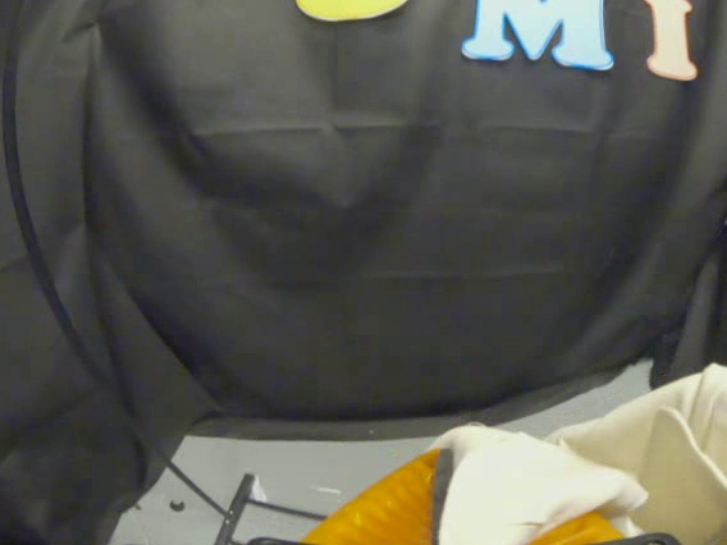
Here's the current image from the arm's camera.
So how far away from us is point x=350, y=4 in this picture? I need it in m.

Around 0.664 m.

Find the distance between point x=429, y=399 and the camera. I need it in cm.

Around 107.9 cm.

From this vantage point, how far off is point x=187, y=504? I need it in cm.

Around 85.9 cm.

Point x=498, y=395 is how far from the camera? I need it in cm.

Around 108.3 cm.

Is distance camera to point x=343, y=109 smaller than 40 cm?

No.

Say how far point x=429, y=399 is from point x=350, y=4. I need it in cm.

Around 111.8 cm.

